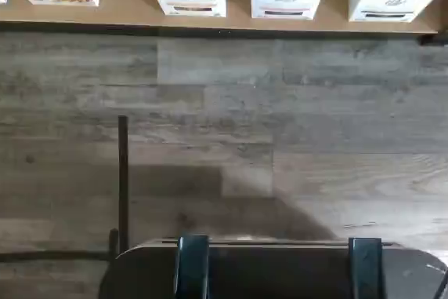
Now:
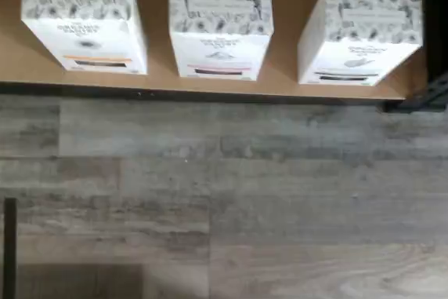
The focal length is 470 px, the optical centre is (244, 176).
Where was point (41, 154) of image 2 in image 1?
[144, 82]
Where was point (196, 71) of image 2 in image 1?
[265, 12]
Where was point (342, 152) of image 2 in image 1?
[383, 79]
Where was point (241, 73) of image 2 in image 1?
[302, 13]
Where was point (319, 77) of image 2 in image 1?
[365, 15]
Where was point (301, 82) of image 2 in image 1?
[350, 20]
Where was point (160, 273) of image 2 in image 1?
[235, 174]
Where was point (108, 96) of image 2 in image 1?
[194, 35]
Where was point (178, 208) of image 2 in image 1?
[248, 124]
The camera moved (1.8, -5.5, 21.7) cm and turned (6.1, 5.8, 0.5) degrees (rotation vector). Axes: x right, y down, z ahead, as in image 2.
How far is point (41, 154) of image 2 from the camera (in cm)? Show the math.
Match in image 1: (144, 82)
Lens distortion: small
Without the rotation = (144, 82) rotated by (-6.1, -5.8, -0.5) degrees = (94, 132)
Parallax in x = 94 - 41 = 53 px
Pixels from centre = 94 - 244 = -150 px
Depth = (focal length * move right - pixels from centre * move ahead) / parallax = (470 * 1.8 - (-150) * 21.7) / 53 = (846 - (-3255)) / 53 = 4101 / 53 = 77.4 cm
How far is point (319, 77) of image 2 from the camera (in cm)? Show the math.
Match in image 1: (365, 15)
Lens distortion: small
Without the rotation = (365, 15) rotated by (-6.1, -5.8, -0.5) degrees = (311, 71)
Parallax in x = 311 - 319 = -8 px, too small to triangulate
Depth by eye ≈ 70.8 cm
